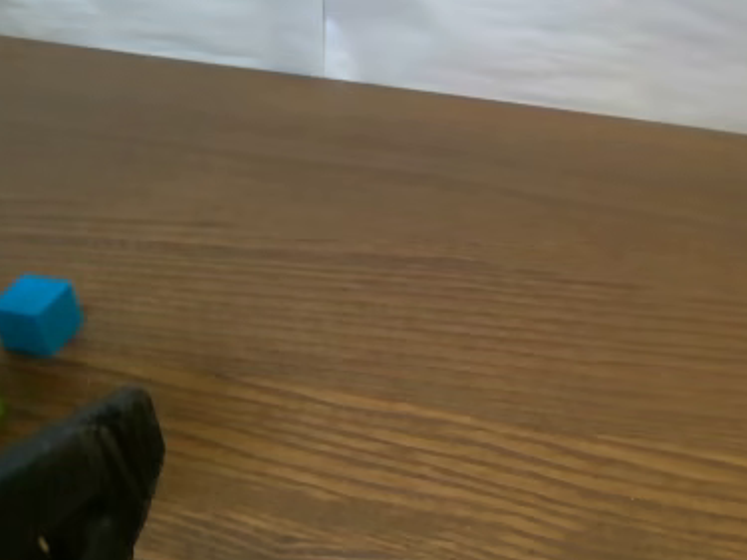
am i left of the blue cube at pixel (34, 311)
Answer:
Nope
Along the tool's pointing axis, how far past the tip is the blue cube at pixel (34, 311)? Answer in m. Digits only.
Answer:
0.178
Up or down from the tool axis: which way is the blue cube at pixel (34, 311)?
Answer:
down
